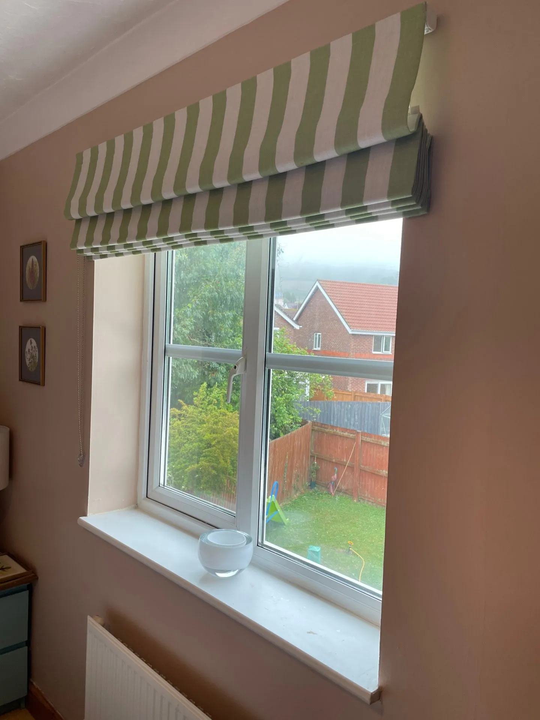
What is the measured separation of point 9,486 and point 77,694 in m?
0.93

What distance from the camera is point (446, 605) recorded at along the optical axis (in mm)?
954

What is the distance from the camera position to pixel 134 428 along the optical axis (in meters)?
2.02

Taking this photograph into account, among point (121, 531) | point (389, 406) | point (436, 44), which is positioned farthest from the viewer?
point (121, 531)

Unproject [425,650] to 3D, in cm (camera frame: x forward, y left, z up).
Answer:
(98, -28, -52)

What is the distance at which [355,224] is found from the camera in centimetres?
113

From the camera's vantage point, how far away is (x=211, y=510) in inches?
68.3

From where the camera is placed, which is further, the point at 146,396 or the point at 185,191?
the point at 146,396

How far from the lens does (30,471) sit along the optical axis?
7.46 feet

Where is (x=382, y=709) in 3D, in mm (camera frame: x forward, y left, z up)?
(1044, -216, -671)

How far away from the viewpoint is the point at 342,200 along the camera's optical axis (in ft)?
3.44

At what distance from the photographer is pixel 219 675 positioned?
1398 millimetres

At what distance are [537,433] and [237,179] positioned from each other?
821 mm

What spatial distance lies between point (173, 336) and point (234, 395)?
39 centimetres

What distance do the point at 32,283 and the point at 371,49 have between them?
1.70m

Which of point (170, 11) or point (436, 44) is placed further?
point (170, 11)

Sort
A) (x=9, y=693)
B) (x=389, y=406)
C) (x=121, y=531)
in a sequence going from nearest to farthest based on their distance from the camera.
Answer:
(x=389, y=406)
(x=121, y=531)
(x=9, y=693)

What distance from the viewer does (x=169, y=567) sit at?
1.52 metres

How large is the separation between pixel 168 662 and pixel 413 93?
158 centimetres

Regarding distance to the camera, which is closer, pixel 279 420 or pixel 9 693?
pixel 279 420

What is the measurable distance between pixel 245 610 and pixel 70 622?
1.07 m

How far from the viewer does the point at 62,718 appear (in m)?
2.07

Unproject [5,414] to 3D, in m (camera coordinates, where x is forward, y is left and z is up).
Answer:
(2.45, 1.19, -0.25)
